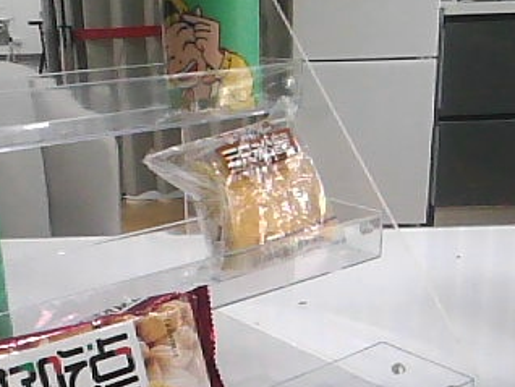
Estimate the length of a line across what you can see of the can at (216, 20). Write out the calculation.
Actual span ≈ 6.1 cm
Edges: (163, 22), (257, 19)
Span in the image = √((257 − 163)² + (22 − 19)²) = 94 px
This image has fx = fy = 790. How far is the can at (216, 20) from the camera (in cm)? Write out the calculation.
Distance from the camera = focal length × actual span / span in the image = 790 × 6.1 / 94 = 51.3 cm
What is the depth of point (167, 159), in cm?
47.7
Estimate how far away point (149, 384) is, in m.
0.378
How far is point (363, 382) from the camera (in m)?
0.574
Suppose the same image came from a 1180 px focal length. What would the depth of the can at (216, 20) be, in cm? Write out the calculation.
Distance from the camera = focal length × actual span / span in the image = 1180 × 6.1 / 94 = 76.6 cm
